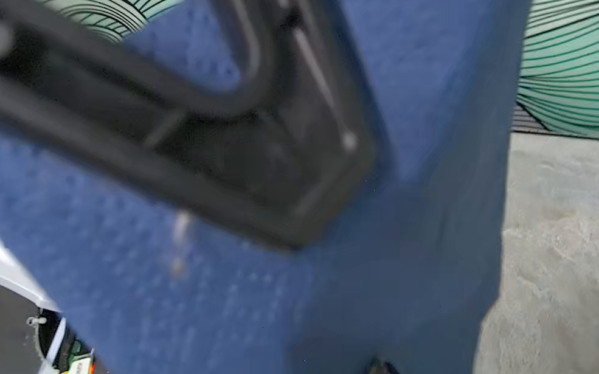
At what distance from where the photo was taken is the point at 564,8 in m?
0.451

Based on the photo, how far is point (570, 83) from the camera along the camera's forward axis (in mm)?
528

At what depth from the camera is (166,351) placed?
0.057 meters

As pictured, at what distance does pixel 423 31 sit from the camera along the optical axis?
5.8 cm

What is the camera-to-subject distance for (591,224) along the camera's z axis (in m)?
0.460

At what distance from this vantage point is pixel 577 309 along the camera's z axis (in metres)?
0.410

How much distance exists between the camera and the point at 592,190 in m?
0.482

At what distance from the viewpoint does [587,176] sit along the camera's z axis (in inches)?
19.41
